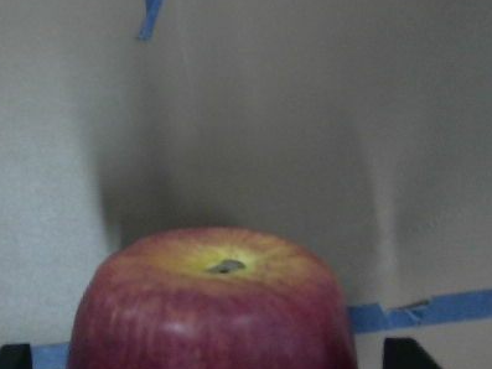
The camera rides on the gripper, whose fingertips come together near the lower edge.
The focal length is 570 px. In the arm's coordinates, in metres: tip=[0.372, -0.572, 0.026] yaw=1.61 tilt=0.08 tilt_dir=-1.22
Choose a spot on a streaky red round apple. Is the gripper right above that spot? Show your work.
Streaky red round apple: pixel (212, 337)
Spot straight below the gripper: (205, 315)
Error right in the image ~ 0.003 m
Error up in the image ~ 0.023 m, ignoring height (the point only appears below the landing spot because of the viewpoint)
Image right, in the arm's axes = (cos(yaw), sin(yaw)) = (cos(1.61), sin(1.61)) = (-0.039, 0.999)
Image up, in the arm's axes = (-sin(yaw), cos(yaw)) = (-0.999, -0.039)
Move = error right * image right + error up * image up = 0.003 * (-0.039, 0.999) + 0.023 * (-0.999, -0.039) = (-0.023, 0.002) m
Target = tip + move = (0.372, -0.572) + (-0.023, 0.002) = (0.349, -0.570) m
Distance to move = sqrt((-0.023)**2 + 0.002**2) = 0.023 m
Lined up (within 0.02 m)? 0.023 >= 0.02, so no
